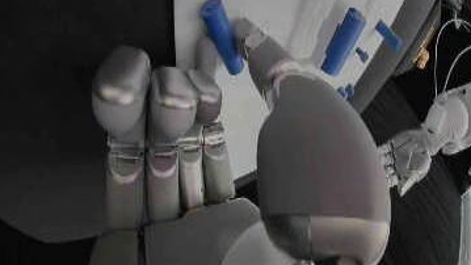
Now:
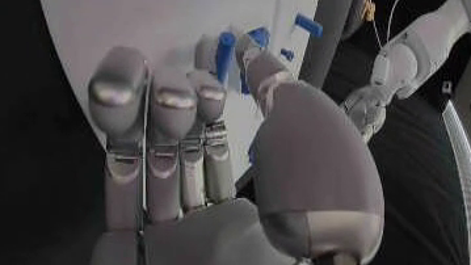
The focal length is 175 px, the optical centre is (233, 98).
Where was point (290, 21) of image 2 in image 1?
[374, 23]
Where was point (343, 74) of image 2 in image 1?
[382, 110]
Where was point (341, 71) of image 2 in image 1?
[381, 107]
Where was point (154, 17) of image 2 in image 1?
out of view
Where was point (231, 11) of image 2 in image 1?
out of view
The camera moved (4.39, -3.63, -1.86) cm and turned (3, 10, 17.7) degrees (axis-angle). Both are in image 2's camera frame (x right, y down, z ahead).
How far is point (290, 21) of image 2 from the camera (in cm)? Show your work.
Match in image 1: (374, 23)
Lens distortion: too large to triangulate
Depth by eye ≈ 26.9 cm
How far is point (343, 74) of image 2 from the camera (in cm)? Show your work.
Match in image 1: (382, 110)
Lens distortion: too large to triangulate
Depth by eye ≈ 166.1 cm
